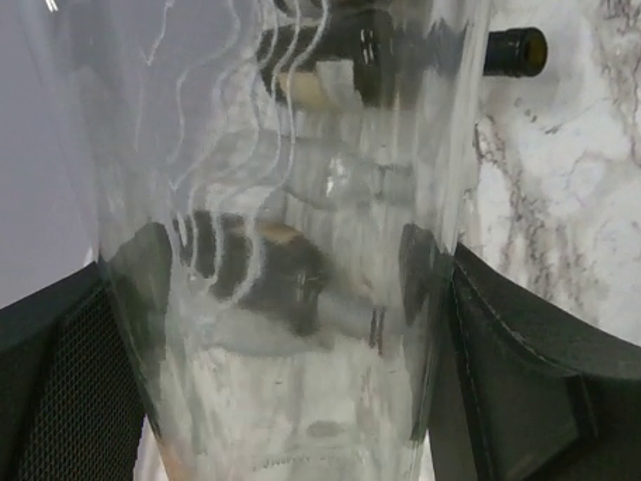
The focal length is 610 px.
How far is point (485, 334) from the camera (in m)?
0.086
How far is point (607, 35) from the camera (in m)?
0.364
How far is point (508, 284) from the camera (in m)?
0.102
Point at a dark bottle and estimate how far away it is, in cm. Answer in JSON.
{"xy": [515, 52], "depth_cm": 35.5}
